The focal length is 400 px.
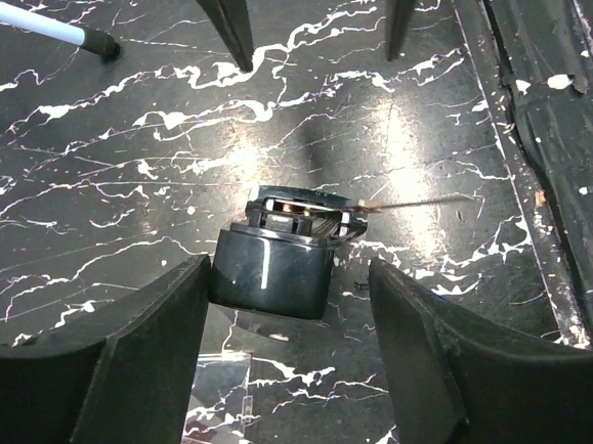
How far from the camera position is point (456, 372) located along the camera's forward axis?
0.073 meters

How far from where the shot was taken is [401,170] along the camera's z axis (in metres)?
0.324

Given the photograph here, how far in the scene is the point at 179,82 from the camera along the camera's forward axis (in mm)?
345

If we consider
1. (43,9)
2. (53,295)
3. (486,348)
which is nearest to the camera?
(486,348)

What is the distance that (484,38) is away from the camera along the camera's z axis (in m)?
0.333

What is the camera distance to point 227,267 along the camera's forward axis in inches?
5.09

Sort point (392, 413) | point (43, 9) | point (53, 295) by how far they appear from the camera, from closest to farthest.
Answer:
1. point (392, 413)
2. point (53, 295)
3. point (43, 9)

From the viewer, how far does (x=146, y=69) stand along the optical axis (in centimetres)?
34.8

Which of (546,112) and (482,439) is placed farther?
(546,112)

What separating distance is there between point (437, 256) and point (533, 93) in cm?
15.6

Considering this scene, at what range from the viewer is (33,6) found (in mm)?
362

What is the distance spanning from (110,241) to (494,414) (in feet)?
1.094

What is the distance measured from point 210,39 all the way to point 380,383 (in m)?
0.319

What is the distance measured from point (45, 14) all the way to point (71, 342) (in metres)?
0.406

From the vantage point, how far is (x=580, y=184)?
1.037ft

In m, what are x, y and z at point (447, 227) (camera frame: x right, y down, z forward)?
(0.119, 0.004, 0.318)

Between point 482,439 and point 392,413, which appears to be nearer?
point 482,439

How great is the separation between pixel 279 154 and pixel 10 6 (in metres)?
0.222

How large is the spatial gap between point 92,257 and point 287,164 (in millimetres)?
182

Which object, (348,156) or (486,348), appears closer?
(486,348)

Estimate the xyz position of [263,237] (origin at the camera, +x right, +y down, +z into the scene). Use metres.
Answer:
(-0.010, 0.005, 0.127)

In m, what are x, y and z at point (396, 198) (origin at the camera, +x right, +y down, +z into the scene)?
(0.081, -0.019, 0.322)

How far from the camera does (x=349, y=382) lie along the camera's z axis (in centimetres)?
31.2
